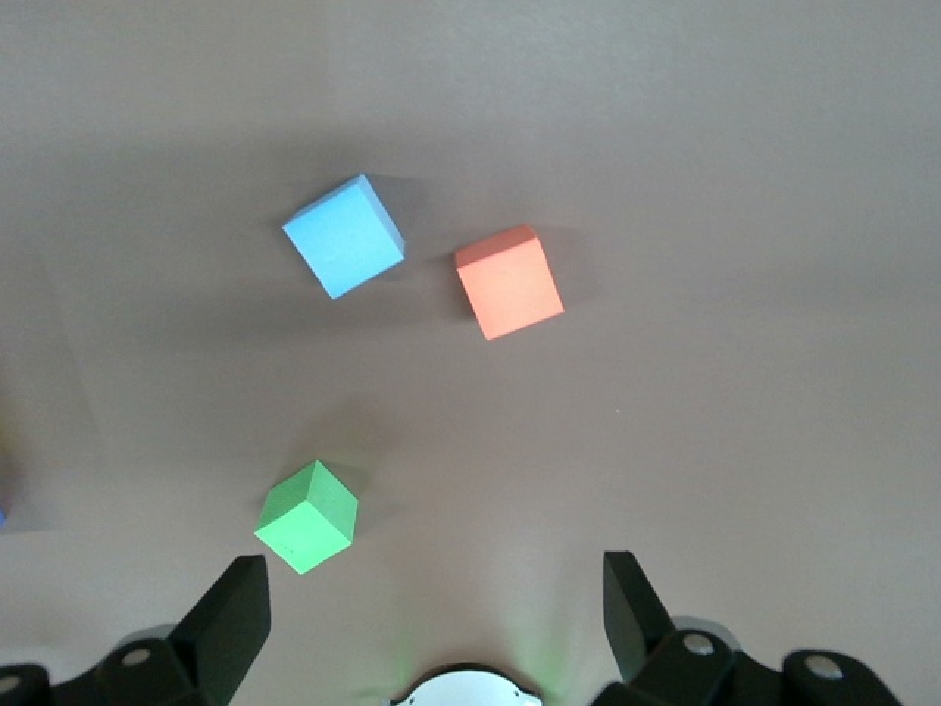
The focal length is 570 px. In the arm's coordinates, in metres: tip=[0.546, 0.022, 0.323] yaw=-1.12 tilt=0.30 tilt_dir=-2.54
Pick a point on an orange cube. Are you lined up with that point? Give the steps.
Orange cube: at (505, 272)
Going straight down, the gripper lands at: (437, 266)
Offset right in the picture ≈ 0.049 m
Offset up in the picture ≈ 0.010 m
Picture right, in the arm's axes = (cos(yaw), sin(yaw)) = (cos(-1.12), sin(-1.12)) = (0.436, -0.900)
Picture up, in the arm's axes = (-sin(yaw), cos(yaw)) = (0.900, 0.436)
Move = offset right × picture right + offset up × picture up = 0.049 × (0.436, -0.900) + 0.010 × (0.900, 0.436) = (0.030, -0.040) m
Target = tip + move = (0.546, 0.022) + (0.030, -0.040) = (0.576, -0.018) m
Length of the move = √(0.030² + (-0.040)²) = 0.050 m
Lined up (within 0.02 m)? 0.050 ≥ 0.02, so no
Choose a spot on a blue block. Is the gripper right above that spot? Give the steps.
Blue block: at (344, 234)
Going straight down, the gripper lands at: (437, 266)
Offset right in the picture ≈ -0.062 m
Offset up in the picture ≈ 0.040 m
Picture right, in the arm's axes = (cos(yaw), sin(yaw)) = (cos(-1.12), sin(-1.12)) = (0.436, -0.900)
Picture up, in the arm's axes = (-sin(yaw), cos(yaw)) = (0.900, 0.436)
Move = offset right × picture right + offset up × picture up = -0.062 × (0.436, -0.900) + 0.040 × (0.900, 0.436) = (0.009, 0.073) m
Target = tip + move = (0.546, 0.022) + (0.009, 0.073) = (0.555, 0.095) m
Length of the move = √(0.009² + 0.073²) = 0.074 m
Lined up (within 0.02 m)? 0.074 ≥ 0.02, so no
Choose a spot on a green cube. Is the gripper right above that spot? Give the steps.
Green cube: at (309, 515)
Going straight down, the gripper lands at: (437, 266)
Offset right in the picture ≈ -0.115 m
Offset up in the picture ≈ -0.200 m
Picture right, in the arm's axes = (cos(yaw), sin(yaw)) = (cos(-1.12), sin(-1.12)) = (0.436, -0.900)
Picture up, in the arm's axes = (-sin(yaw), cos(yaw)) = (0.900, 0.436)
Move = offset right × picture right + offset up × picture up = -0.115 × (0.436, -0.900) + (-0.200) × (0.900, 0.436) = (-0.230, 0.016) m
Target = tip + move = (0.546, 0.022) + (-0.230, 0.016) = (0.316, 0.038) m
Length of the move = √((-0.230)² + 0.016²) = 0.231 m
Lined up (within 0.02 m)? 0.231 ≥ 0.02, so no
